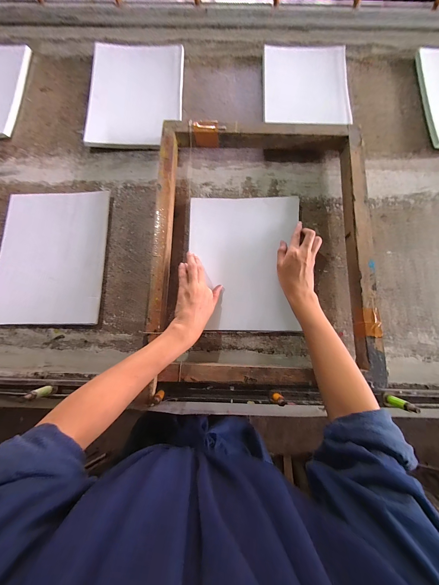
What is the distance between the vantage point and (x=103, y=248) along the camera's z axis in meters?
0.462

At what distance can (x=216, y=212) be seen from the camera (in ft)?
1.543

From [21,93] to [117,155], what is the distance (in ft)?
0.961

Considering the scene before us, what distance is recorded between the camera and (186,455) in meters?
0.274

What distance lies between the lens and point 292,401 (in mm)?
391

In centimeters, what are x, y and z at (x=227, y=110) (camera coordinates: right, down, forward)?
(2.0, -42.6, 54.0)

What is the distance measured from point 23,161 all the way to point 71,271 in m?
0.300

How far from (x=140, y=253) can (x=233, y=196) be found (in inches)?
9.07

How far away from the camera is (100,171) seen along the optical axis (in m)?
0.507

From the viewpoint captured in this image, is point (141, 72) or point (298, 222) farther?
point (141, 72)

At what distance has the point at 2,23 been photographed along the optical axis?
1.966 feet

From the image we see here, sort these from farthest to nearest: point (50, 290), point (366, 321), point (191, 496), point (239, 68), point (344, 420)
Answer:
point (239, 68), point (50, 290), point (366, 321), point (344, 420), point (191, 496)

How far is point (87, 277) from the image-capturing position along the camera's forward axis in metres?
0.445

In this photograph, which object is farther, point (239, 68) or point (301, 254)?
point (239, 68)

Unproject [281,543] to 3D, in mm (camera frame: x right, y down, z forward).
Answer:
(45, 184, 169)

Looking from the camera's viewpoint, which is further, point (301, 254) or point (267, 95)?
point (267, 95)

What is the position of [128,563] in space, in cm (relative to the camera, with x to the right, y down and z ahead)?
(-5.7, 16.8, 14.3)

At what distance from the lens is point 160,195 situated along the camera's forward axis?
438 mm

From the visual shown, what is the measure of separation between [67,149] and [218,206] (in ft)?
1.221

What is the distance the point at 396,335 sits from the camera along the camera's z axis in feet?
1.431

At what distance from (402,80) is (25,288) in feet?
3.144

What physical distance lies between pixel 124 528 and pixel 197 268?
32.0cm

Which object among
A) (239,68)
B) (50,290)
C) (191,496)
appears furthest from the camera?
(239,68)
